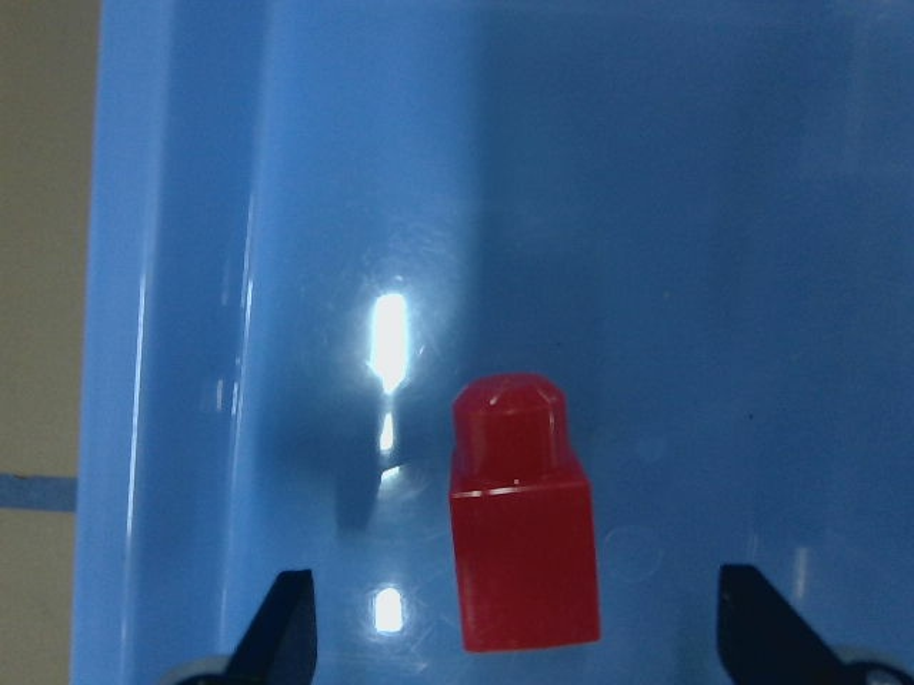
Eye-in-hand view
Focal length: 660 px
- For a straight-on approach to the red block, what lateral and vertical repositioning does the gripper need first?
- The in-plane displacement between the gripper axis and the red block amounts to 1 mm right and 23 mm up.
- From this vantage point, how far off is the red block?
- The depth of the red block is 144 mm.
